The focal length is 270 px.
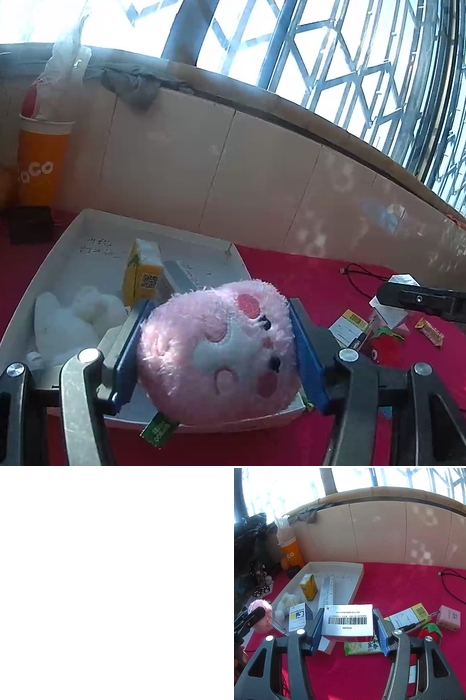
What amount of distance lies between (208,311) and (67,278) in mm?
266

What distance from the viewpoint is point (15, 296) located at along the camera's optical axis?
217 millimetres

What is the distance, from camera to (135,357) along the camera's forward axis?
3.36 inches

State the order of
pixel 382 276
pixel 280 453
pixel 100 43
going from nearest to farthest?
pixel 280 453 → pixel 100 43 → pixel 382 276

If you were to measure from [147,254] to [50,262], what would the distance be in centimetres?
11.5

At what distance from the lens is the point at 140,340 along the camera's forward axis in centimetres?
9.0

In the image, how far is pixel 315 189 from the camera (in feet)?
1.819

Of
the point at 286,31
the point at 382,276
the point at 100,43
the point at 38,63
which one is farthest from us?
the point at 382,276

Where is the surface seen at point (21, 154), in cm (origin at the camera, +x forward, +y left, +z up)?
(27.3, 28.9, 10.9)

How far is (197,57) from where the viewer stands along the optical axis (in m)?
0.463

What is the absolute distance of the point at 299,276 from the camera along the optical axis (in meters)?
0.512

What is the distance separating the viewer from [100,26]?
41.5 cm

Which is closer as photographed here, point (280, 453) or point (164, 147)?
point (280, 453)

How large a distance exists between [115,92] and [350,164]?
49.5 cm

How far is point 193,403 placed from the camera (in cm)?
7.9

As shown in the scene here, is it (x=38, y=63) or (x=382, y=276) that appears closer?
(x=38, y=63)

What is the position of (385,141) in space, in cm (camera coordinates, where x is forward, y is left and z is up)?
(85.1, -57.5, 33.8)

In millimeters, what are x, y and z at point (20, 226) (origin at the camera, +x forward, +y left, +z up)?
(279, 285, 8)

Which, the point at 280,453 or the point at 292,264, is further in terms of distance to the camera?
the point at 292,264

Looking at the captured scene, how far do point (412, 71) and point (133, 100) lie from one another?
1.048m

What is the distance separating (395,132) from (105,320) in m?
1.084

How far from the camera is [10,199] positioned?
0.984ft

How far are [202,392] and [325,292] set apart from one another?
451 mm
